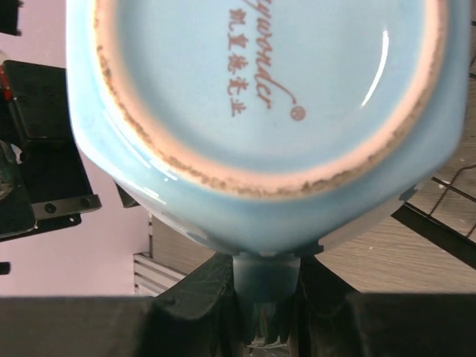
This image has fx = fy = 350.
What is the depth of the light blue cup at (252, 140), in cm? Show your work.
True size ≈ 7.6 cm
Edges: (76, 140), (458, 140)
Apparent size = 458 - 76 = 382 px
Depth = focal length × true size / apparent size = 350 × 7.6 / 382 = 7.0 cm
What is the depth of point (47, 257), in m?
0.682
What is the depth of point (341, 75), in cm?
6.5
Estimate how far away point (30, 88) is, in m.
0.198
